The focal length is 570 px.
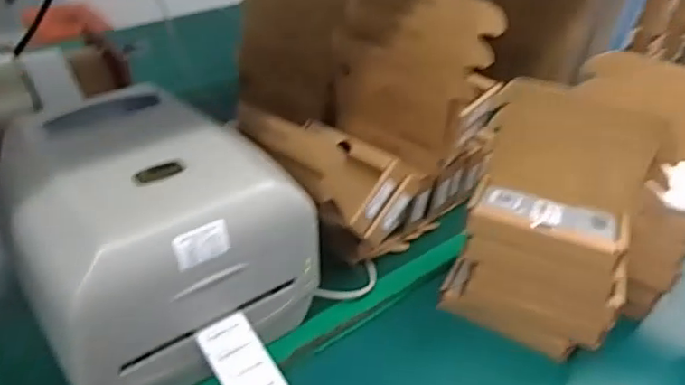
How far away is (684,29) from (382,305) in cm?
74.7

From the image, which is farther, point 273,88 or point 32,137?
point 273,88

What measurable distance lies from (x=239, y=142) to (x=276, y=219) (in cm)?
8.2

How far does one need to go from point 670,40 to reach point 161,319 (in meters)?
0.93

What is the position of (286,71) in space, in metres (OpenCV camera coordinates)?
(-0.066, -0.137, 0.660)

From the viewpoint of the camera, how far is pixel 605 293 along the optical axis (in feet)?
1.68

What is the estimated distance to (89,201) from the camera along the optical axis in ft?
1.26

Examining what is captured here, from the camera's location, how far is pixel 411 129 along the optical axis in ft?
1.93

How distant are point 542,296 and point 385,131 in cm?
22.4

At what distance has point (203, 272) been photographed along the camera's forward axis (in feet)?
1.37

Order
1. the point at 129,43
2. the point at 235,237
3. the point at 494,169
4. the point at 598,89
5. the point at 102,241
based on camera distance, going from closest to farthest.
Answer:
the point at 102,241, the point at 235,237, the point at 598,89, the point at 494,169, the point at 129,43

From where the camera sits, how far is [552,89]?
1.734 ft

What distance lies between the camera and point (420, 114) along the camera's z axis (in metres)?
0.57

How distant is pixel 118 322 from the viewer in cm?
38.2

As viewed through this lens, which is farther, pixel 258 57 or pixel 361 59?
pixel 258 57

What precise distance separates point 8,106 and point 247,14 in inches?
10.88

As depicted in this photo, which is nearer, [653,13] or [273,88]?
[273,88]

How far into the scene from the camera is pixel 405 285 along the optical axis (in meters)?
0.62

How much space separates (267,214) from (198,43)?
41.8 cm

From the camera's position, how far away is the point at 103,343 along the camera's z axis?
0.38 meters

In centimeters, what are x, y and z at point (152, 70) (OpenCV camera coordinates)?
(-22.8, -14.6, 67.8)

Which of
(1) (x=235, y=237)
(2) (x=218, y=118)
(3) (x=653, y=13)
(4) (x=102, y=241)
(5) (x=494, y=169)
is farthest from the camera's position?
(3) (x=653, y=13)

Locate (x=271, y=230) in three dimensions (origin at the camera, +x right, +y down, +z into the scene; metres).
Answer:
(-0.056, 0.029, 0.445)
